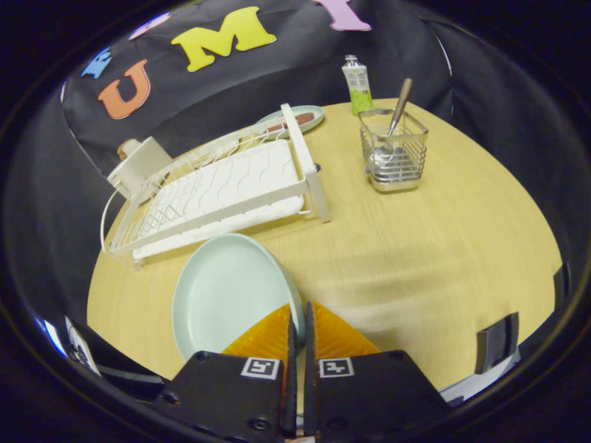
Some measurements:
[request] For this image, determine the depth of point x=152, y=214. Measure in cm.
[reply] That's 40.4 cm.
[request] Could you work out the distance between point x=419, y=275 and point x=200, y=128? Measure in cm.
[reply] Approximately 86.9 cm.
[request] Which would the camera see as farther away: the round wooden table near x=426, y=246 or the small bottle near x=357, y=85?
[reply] The small bottle is the more distant one.
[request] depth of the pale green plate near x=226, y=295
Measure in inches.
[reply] That's 7.5 in.
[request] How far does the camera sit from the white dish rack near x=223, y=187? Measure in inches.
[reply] Somewhere near 14.6 in.
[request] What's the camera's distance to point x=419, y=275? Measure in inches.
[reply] Point x=419, y=275 sits about 6.8 in away.
